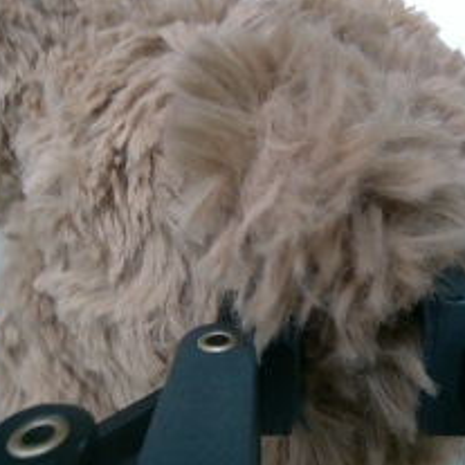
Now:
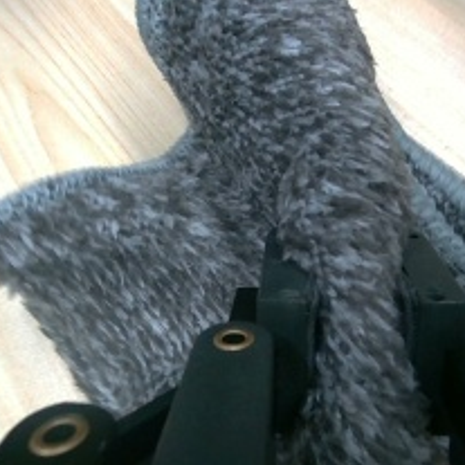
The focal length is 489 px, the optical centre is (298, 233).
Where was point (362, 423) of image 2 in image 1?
moved
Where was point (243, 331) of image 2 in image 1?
on the gripper
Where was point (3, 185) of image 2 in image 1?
out of view
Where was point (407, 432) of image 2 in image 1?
moved
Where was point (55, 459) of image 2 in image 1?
on the gripper
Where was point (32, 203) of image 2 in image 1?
out of view
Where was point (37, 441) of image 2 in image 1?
on the gripper
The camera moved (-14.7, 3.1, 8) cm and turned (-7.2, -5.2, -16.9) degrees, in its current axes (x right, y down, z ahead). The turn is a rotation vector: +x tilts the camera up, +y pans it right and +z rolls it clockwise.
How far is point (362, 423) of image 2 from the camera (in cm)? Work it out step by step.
In image 1: it moved, so can't triangulate
Depth by eye ≈ 7.4 cm
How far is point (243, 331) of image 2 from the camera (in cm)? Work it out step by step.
In image 1: it moves with the camera, so can't triangulate
Depth by eye ≈ 7.3 cm
